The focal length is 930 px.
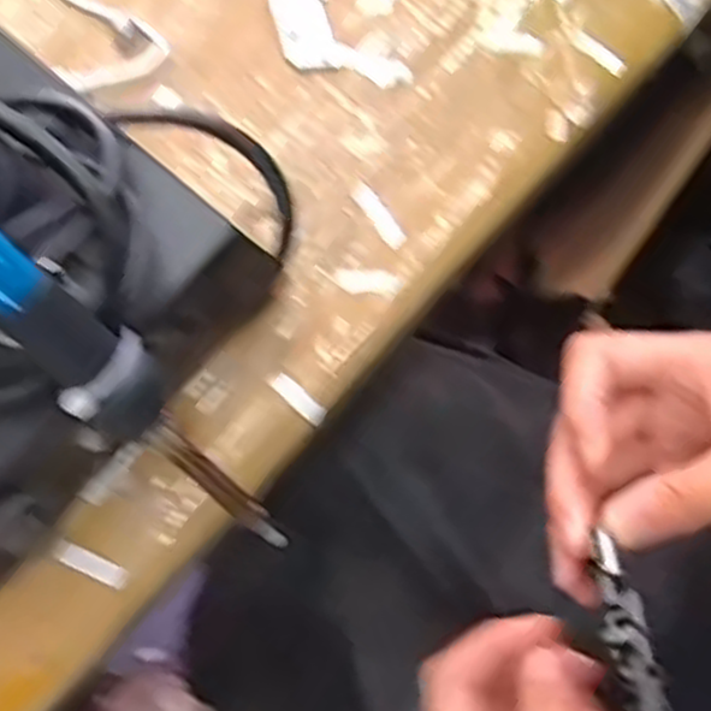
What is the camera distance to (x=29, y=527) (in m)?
0.267

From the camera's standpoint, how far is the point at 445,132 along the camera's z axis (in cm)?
32.6

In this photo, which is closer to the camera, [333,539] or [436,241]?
[436,241]

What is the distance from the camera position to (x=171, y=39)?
1.088 ft

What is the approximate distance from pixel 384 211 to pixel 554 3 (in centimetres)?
10.4

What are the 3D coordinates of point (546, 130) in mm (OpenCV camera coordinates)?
(68, -81, 327)

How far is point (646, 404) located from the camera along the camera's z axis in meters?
0.315

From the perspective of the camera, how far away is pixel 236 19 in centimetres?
33.3

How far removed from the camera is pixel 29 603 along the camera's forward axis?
0.291 meters

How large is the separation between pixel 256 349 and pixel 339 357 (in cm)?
2.8

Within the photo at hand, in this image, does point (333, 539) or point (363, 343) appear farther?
point (333, 539)

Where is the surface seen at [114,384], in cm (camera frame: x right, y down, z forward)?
(-6.1, 0.7, 23.5)

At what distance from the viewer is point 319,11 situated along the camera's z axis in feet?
1.090

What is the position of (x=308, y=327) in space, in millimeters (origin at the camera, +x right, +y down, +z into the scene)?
(-16, -10, 312)

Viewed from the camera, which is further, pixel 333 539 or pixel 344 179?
pixel 333 539

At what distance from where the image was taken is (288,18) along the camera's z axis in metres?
0.328

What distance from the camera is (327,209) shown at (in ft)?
1.047

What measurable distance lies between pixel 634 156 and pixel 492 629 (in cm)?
54.6

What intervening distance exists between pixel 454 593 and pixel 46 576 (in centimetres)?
26.4

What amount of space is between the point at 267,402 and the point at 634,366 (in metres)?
0.118

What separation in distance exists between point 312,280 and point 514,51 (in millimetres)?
114
